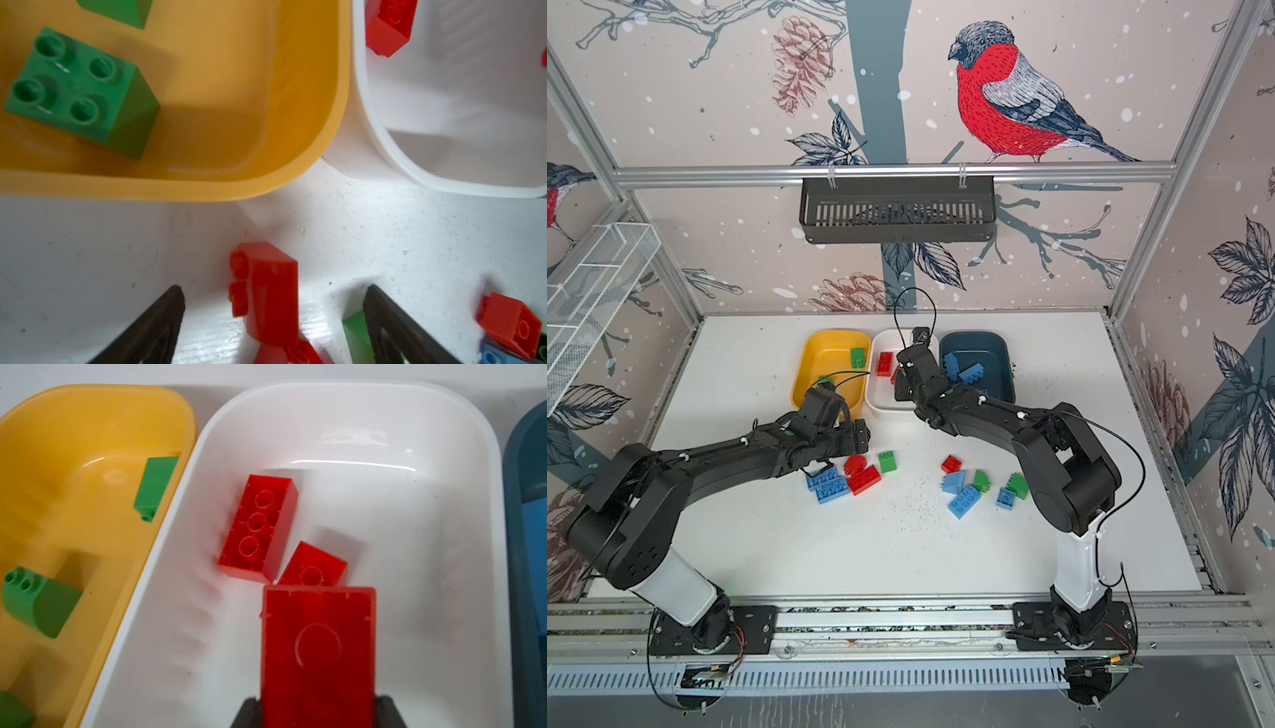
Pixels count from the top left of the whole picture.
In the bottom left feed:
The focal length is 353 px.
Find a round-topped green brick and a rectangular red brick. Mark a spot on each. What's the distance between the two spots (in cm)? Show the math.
Round-topped green brick: pixel (40, 601), depth ≈ 22.0 cm
Rectangular red brick: pixel (260, 525), depth ≈ 22.7 cm
Gap in the image plane ≈ 14.4 cm
Depth gap = 22.7 - 22.0 = 0.7 cm
Distance = sqrt(gap in the image plane^2 + depth gap^2) = sqrt(14.4^2 + 0.7^2) = 14.4 cm
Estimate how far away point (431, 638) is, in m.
0.195
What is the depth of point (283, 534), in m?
0.226
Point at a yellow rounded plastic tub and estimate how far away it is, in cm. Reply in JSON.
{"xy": [100, 390], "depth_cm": 24.7}
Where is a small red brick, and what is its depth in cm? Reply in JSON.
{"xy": [313, 566], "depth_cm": 20.0}
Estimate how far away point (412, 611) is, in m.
0.203
